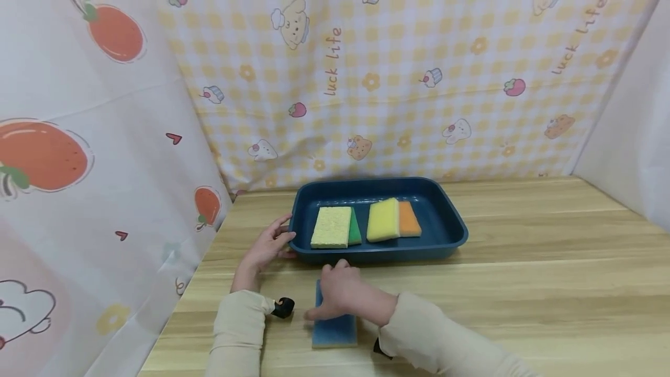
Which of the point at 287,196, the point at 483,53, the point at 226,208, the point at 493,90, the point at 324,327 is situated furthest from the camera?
the point at 287,196

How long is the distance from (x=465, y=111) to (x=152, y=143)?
2.149 feet

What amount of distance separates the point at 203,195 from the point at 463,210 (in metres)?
0.617

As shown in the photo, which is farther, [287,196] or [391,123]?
[287,196]

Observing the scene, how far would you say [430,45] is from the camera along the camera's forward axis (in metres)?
0.476

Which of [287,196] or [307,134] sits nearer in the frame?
[307,134]

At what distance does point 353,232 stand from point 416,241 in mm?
133

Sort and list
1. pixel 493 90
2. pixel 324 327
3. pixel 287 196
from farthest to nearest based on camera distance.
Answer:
pixel 287 196 > pixel 493 90 > pixel 324 327

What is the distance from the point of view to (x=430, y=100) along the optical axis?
54.9 centimetres

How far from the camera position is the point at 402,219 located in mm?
528

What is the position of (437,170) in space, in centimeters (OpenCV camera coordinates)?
(27.0, -5.3, 66.7)

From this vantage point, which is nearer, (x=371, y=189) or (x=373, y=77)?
(x=373, y=77)

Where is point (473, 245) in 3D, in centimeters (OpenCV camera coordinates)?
(27.9, 13.3, 50.6)

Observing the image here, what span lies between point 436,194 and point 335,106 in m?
0.334

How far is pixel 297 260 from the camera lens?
490mm

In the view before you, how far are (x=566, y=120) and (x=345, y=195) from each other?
58.5cm

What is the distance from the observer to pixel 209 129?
0.585 metres

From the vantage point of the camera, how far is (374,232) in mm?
516

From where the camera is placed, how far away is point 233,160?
2.078ft

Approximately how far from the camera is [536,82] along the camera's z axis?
1.775 ft

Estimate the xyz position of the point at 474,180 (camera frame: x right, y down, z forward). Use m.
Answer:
(0.392, -0.025, 0.706)

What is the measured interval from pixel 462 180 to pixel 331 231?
1.432 ft

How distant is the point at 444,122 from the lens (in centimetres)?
58.9
